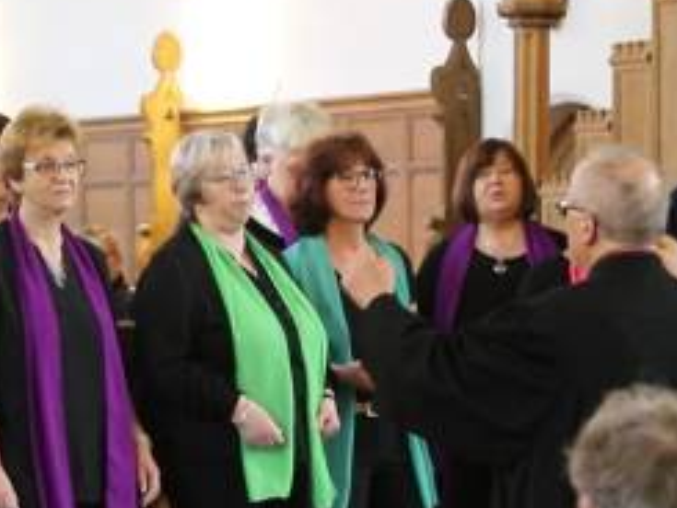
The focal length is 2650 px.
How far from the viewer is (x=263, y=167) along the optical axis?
6415 mm

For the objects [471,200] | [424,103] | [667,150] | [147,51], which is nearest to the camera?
[471,200]

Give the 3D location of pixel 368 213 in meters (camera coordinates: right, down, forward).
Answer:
(0.07, -0.09, 6.05)

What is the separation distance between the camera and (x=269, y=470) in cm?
566

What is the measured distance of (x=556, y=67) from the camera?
1193 centimetres

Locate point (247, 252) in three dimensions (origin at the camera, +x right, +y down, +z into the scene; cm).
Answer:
(-20, 0, 590)

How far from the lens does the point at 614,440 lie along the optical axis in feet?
11.0

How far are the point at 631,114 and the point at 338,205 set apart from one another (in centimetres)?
458

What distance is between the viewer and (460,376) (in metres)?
4.95

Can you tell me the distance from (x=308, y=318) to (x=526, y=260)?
30.2 inches

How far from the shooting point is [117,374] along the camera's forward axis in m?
5.63

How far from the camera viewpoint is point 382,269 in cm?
562

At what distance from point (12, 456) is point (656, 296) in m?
1.43

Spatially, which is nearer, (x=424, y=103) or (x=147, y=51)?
(x=424, y=103)

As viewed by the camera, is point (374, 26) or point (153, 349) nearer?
point (153, 349)

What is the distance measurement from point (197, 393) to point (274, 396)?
172 mm

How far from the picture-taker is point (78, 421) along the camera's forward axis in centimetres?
554

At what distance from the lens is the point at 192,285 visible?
5.73 m

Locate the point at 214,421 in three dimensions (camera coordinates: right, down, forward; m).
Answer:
(-0.27, 0.36, 5.70)

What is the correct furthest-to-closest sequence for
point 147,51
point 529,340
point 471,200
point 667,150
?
point 147,51
point 667,150
point 471,200
point 529,340

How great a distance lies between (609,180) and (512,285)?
1.43 m

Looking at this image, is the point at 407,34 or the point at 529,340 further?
the point at 407,34

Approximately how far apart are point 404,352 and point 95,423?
0.84 meters
